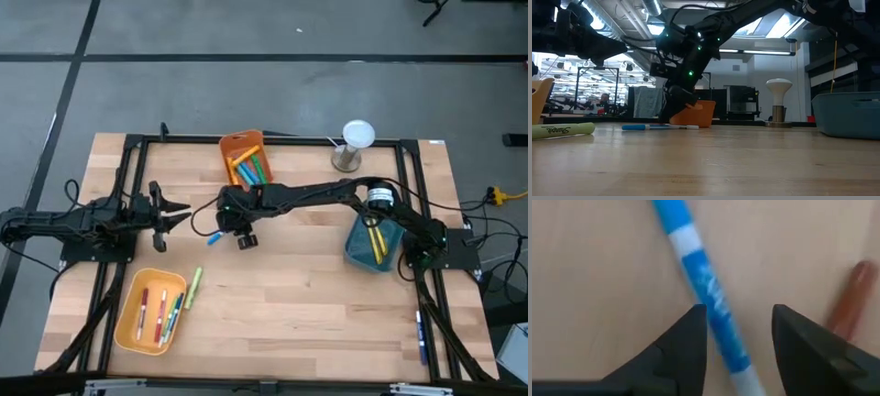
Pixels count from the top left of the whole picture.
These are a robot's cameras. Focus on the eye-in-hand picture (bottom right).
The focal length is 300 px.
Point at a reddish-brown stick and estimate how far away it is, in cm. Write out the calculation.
Location: (853, 298)
Opposite edges: (842, 292), (866, 304)
Apparent size = √((866 - 842)² + (304 - 292)²) = 27 px
Physical size ≈ 1.2 cm
Depth = focal length × physical size / apparent size = 300 × 1.2 / 27 = 13.3 cm
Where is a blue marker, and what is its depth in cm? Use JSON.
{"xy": [688, 252], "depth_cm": 11.7}
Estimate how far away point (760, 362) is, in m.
0.128
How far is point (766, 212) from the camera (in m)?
0.135
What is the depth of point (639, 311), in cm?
11.8
